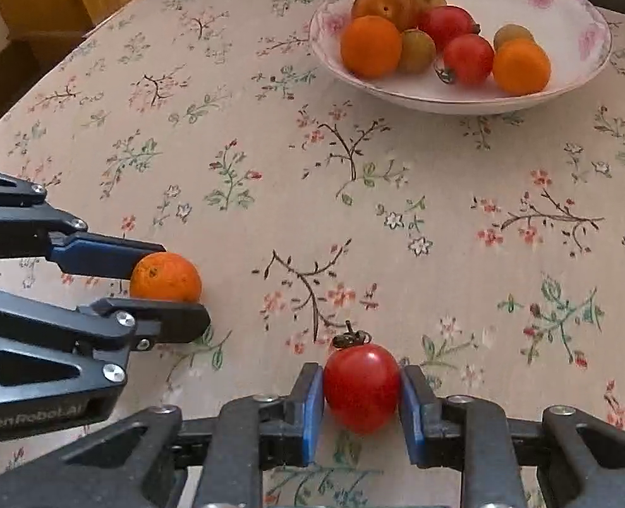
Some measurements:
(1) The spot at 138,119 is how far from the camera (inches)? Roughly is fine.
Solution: 12
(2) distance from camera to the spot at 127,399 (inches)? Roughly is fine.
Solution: 7
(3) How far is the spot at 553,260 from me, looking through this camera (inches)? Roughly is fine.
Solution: 7
